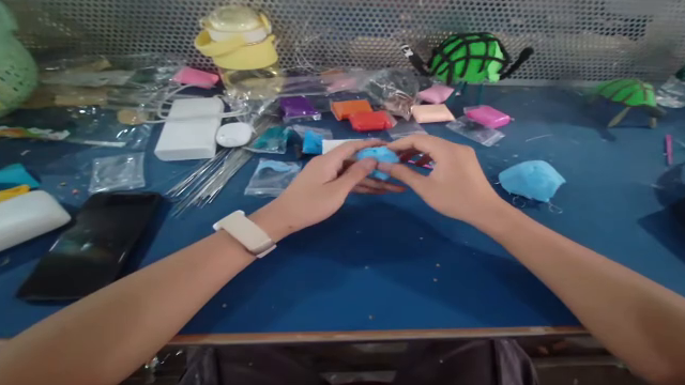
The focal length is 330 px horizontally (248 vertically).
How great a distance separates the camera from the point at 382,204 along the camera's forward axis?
0.405 meters

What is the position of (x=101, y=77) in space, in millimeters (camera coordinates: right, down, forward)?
(-401, -255, 606)

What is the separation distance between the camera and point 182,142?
0.480m

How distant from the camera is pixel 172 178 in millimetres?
458

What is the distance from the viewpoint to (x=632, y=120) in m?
0.526

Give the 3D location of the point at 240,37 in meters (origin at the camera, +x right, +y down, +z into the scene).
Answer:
(-0.147, -0.302, 0.513)

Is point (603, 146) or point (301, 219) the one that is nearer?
point (301, 219)

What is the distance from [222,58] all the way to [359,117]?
240 millimetres

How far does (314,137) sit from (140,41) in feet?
1.488

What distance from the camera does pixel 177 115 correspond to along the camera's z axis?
0.528 m

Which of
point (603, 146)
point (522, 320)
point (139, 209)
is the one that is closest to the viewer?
point (522, 320)

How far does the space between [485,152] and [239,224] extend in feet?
1.212

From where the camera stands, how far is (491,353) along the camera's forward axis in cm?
49.6

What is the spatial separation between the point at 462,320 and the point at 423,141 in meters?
0.231

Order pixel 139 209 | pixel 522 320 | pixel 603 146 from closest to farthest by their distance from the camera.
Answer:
pixel 522 320
pixel 139 209
pixel 603 146

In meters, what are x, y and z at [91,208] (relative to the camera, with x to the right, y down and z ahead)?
(-0.292, 0.026, 0.419)

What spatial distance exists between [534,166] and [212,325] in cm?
42.6

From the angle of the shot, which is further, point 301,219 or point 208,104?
point 208,104

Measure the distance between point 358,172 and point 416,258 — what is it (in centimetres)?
13.8

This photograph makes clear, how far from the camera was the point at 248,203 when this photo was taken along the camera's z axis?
42.3 centimetres

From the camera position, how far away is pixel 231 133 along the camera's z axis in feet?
1.642

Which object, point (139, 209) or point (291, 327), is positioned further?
point (139, 209)

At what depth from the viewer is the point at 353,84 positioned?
2.018ft
